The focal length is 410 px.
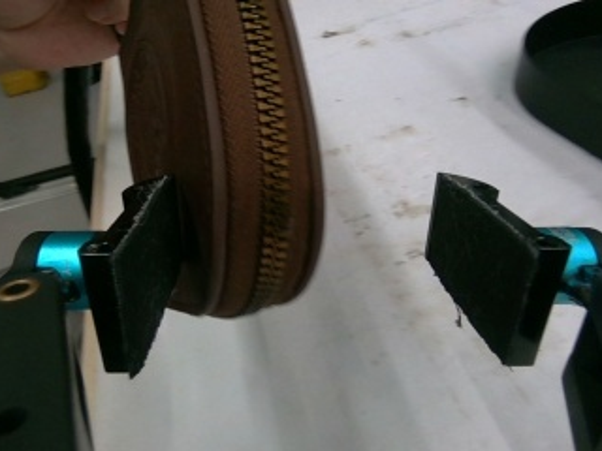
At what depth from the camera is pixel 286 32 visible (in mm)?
108

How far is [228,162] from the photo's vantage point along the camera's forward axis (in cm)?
10.5

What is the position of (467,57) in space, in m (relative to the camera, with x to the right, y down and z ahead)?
(0.131, -0.134, 0.333)

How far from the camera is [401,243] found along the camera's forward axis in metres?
0.211

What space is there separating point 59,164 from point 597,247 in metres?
1.815

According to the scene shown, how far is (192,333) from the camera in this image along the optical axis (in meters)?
0.189

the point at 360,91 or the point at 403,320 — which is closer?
the point at 403,320

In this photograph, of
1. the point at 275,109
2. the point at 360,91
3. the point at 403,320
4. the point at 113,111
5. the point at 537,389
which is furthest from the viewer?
the point at 113,111

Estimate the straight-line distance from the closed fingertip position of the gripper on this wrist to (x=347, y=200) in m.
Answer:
0.129

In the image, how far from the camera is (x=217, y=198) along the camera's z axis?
107mm

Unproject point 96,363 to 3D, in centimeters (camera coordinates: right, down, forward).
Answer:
(-9.5, 6.5, 18.4)

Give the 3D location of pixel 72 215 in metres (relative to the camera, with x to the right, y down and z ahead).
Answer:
(-0.781, -0.036, 1.340)

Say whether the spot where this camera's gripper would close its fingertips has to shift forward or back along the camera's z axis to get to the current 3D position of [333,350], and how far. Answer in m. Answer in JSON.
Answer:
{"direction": "forward", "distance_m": 0.063}

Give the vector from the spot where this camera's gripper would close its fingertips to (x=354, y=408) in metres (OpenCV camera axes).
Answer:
(0.019, 0.064, 0.045)

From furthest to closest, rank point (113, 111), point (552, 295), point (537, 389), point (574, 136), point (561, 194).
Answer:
point (113, 111) > point (574, 136) > point (561, 194) > point (537, 389) > point (552, 295)

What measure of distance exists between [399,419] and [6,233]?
156.3 cm

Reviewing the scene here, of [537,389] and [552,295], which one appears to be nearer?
[552,295]

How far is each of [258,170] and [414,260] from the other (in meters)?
0.121

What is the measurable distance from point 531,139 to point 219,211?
0.220 meters

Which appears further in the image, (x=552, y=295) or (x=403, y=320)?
(x=403, y=320)

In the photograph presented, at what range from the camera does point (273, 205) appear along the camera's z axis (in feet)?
0.356

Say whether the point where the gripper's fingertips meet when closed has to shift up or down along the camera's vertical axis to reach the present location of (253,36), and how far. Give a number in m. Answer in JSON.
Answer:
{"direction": "up", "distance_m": 0.056}

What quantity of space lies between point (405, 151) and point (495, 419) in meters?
0.160

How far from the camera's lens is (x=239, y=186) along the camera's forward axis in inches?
4.18

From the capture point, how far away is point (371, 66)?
1.128 ft

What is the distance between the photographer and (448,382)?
161 mm

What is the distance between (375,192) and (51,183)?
1.599 m
